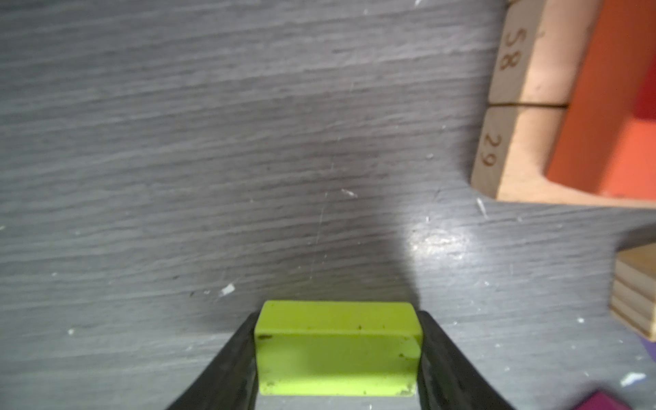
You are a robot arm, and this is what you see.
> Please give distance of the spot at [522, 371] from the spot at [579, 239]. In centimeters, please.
about 6.6cm
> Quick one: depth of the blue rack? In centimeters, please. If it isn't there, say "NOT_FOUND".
NOT_FOUND
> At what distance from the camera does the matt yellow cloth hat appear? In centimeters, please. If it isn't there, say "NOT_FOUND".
NOT_FOUND
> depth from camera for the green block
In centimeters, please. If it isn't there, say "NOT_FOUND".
about 8.4cm
